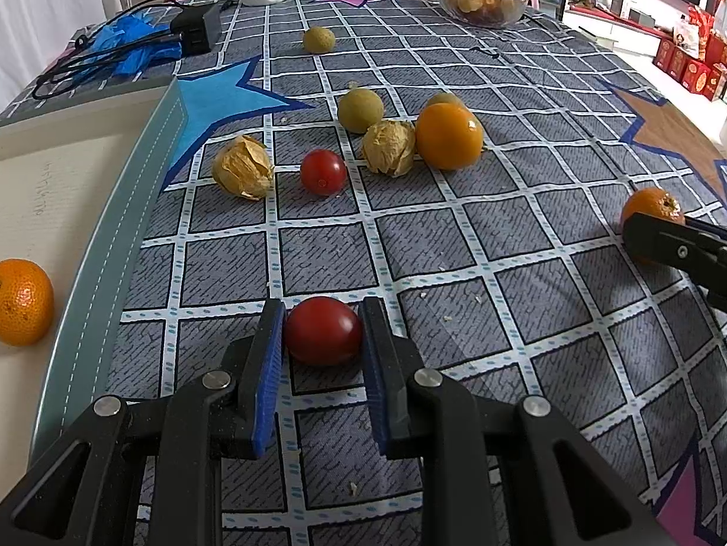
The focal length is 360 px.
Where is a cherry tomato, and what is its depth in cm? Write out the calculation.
Position in the image: (321, 332)
Edges: (322, 296), (322, 366)
Size in the image = 366 - 296 = 70 px
Real size ≈ 2.2 cm
Depth = focal length * real size / size in the image = 360 * 2.2 / 70 = 11.3 cm
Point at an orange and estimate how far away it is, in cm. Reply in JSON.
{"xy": [449, 134], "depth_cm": 16.4}
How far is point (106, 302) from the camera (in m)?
0.12
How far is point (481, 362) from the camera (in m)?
0.11
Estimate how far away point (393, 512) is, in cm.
8.0
